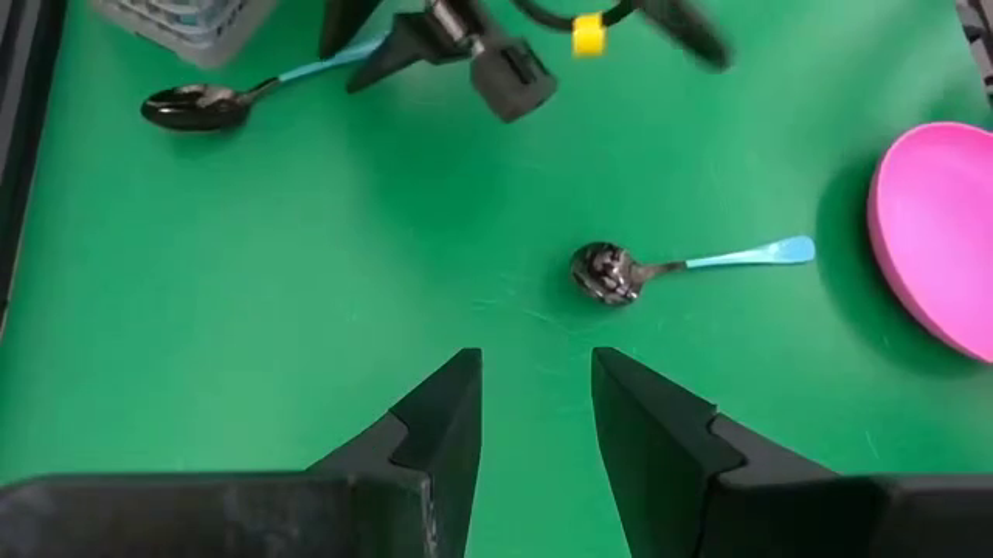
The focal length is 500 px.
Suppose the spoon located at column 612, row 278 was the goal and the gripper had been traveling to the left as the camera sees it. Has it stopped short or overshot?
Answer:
overshot
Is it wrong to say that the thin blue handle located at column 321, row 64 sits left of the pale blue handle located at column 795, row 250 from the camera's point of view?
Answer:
no
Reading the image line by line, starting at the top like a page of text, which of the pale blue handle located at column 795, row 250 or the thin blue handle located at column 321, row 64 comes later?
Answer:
the pale blue handle
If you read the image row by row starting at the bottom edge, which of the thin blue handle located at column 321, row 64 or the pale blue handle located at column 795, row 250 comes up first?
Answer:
the pale blue handle
